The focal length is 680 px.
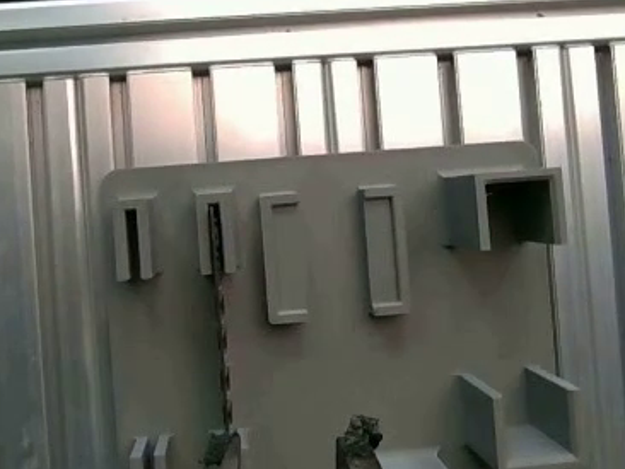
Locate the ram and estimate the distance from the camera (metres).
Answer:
[217,340], 0.314 metres

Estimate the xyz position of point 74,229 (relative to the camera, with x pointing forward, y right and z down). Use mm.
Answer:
(311, -112, -2)

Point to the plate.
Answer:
(417, 358)

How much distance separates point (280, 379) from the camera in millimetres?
322

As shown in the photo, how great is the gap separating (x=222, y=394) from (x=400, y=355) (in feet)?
0.279

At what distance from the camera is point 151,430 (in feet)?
1.033

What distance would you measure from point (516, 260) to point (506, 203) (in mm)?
27

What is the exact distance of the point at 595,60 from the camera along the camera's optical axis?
1.130 ft

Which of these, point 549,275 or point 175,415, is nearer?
point 175,415

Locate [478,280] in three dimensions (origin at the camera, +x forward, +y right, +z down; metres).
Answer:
(0.334, 0.078, 0.021)

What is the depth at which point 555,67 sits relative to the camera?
342 mm

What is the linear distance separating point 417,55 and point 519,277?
118 mm

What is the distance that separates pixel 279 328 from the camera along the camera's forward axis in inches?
12.61

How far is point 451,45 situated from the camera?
334mm

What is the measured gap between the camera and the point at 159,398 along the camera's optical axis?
315 millimetres

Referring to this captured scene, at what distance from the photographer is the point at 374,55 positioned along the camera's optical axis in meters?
0.329

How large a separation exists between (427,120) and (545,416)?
14.6cm

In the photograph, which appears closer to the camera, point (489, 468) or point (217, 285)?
point (217, 285)
